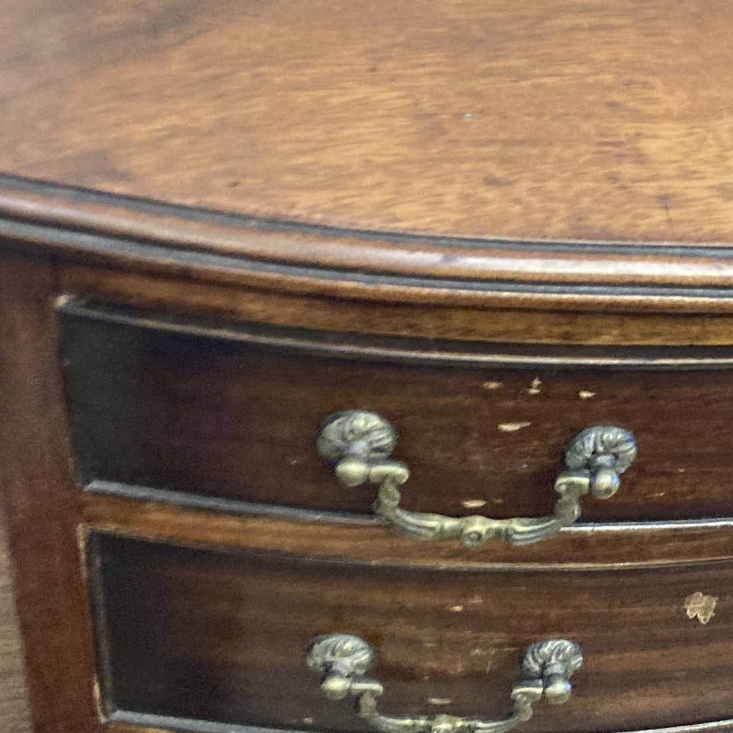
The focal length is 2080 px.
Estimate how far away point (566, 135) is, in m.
0.729
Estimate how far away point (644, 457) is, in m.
0.779
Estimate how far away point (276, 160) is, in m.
0.698
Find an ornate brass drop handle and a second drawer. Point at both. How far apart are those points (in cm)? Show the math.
Ornate brass drop handle: pixel (374, 448), depth ~ 74.3 cm
Second drawer: pixel (661, 610), depth ~ 85.2 cm
Difference in the image plane ~ 13.1 cm
Depth difference = 85.2 - 74.3 = 10.9 cm
Total distance = sqrt(difference in the image plane**2 + depth difference**2) = sqrt(13.1**2 + 10.9**2) = 17.0 cm
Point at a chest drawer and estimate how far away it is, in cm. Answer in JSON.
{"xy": [693, 402], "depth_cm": 76.5}
